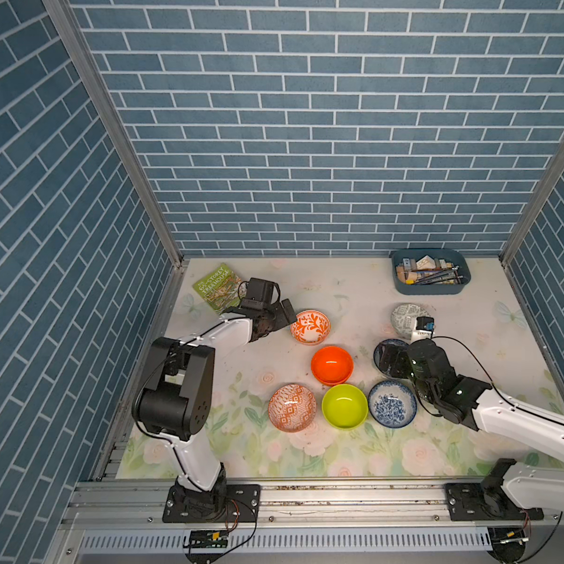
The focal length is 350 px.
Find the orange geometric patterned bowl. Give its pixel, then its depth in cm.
(292, 408), 87.9 cm
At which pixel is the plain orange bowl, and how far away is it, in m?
(332, 365), 0.931 m
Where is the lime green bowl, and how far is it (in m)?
(344, 406), 0.884 m
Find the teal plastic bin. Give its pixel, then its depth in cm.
(418, 271), 116.3 cm
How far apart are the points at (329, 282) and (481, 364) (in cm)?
55.3
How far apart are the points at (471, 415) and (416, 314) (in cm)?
47.5
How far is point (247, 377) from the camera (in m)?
0.938
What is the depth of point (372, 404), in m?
0.867
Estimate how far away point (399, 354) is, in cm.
75.0
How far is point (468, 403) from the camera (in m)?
0.594
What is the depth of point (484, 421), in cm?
57.5
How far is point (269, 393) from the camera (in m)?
0.915
